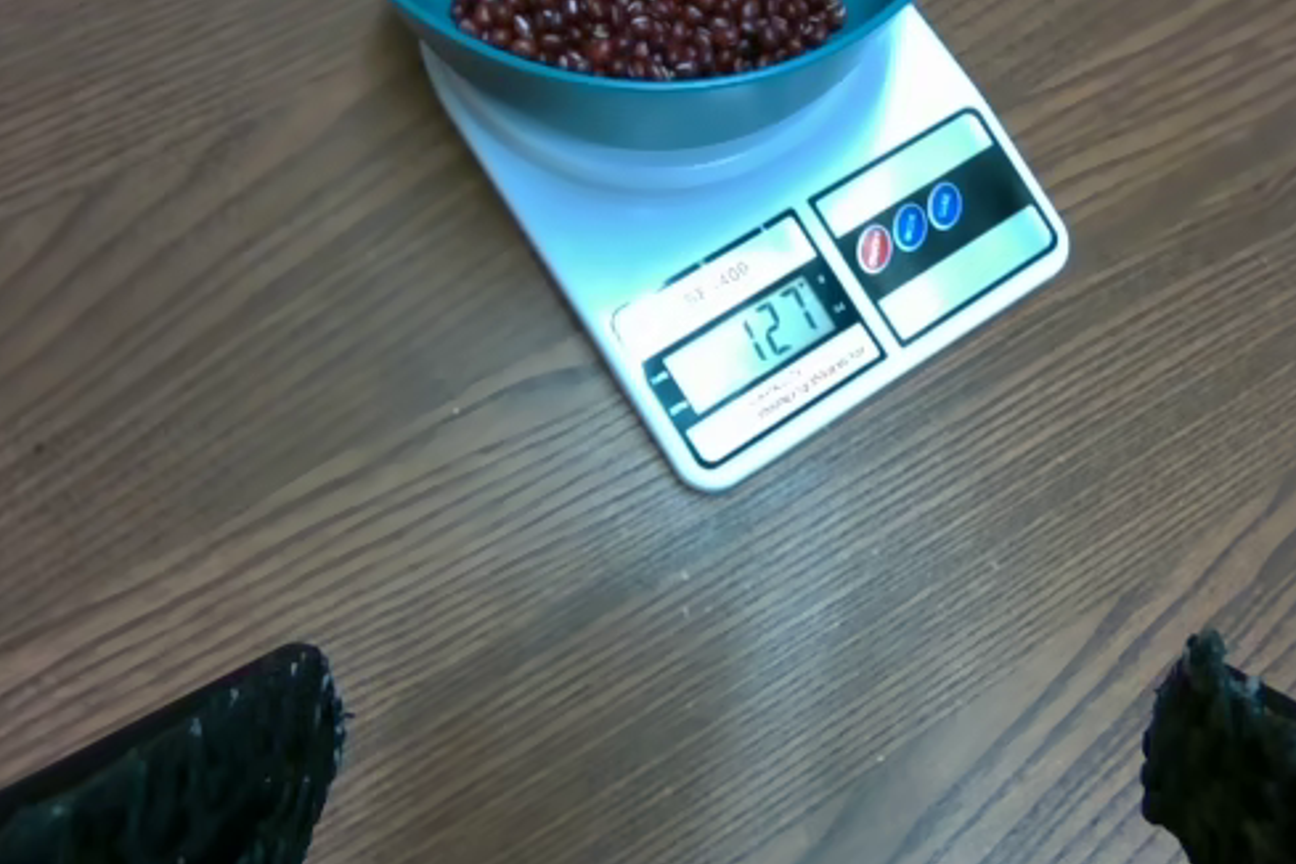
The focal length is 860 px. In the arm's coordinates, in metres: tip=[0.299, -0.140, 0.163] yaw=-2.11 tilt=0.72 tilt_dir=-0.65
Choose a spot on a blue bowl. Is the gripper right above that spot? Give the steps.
Blue bowl: pixel (655, 115)
Spot straight below the gripper: (703, 645)
Gap right in the picture ≈ -0.017 m
Gap up in the picture ≈ 0.124 m
Picture right, in the arm's axes = (cos(yaw), sin(yaw)) = (cos(-2.11), sin(-2.11)) = (-0.513, -0.858)
Picture up, in the arm's axes = (-sin(yaw), cos(yaw)) = (0.858, -0.513)
Move = gap right × picture right + gap up × picture up = -0.017 × (-0.513, -0.858) + 0.124 × (0.858, -0.513) = (0.115, -0.049) m
New position = tip + move = (0.299, -0.140) + (0.115, -0.049) = (0.414, -0.189) m
Length of the move = √(0.115² + (-0.049)²) = 0.125 m
Lined up (within 0.02 m)? 0.125 ≥ 0.02, so no
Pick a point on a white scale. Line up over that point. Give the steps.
White scale: pixel (777, 261)
Spot straight below the gripper: (703, 645)
Gap right in the picture ≈ 0.020 m
Gap up in the picture ≈ 0.115 m
Picture right, in the arm's axes = (cos(yaw), sin(yaw)) = (cos(-2.11), sin(-2.11)) = (-0.513, -0.858)
Picture up, in the arm's axes = (-sin(yaw), cos(yaw)) = (0.858, -0.513)
Move = gap right × picture right + gap up × picture up = 0.020 × (-0.513, -0.858) + 0.115 × (0.858, -0.513) = (0.088, -0.076) m
New position = tip + move = (0.299, -0.140) + (0.088, -0.076) = (0.387, -0.216) m
Length of the move = √(0.088² + (-0.076)²) = 0.116 m
Lined up before the move (within 0.02 m)? 0.116 ≥ 0.02, so no
